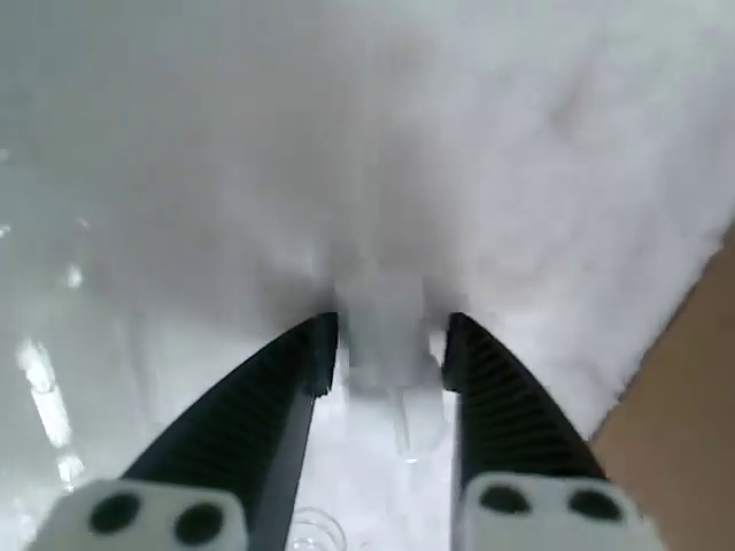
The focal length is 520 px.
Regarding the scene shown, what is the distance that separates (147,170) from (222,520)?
0.259 feet

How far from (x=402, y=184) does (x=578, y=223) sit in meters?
0.05

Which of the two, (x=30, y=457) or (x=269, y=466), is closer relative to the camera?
(x=269, y=466)

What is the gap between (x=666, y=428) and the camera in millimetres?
150

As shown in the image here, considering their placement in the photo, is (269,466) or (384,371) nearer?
(269,466)

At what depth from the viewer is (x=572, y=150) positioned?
0.13 meters

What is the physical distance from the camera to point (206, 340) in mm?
137

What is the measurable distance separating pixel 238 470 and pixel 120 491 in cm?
1.8

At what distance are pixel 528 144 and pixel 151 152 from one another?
0.09m

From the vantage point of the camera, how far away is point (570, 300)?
15.2 centimetres

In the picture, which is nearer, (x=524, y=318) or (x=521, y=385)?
(x=521, y=385)

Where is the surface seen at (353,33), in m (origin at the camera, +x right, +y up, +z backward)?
(-0.005, 0.052, -0.112)

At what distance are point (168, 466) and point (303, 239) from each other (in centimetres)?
6.3

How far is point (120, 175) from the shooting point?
4.61 inches

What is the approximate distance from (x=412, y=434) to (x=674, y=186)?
0.339 ft

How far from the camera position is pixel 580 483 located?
3.15 inches

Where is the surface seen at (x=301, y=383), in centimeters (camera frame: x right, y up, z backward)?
(-1.7, -2.4, -11.3)

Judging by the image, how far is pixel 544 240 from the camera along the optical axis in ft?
0.47

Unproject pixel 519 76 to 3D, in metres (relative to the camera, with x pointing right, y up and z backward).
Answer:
(0.033, 0.047, -0.123)

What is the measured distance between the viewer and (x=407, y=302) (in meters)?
0.14

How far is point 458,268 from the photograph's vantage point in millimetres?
141
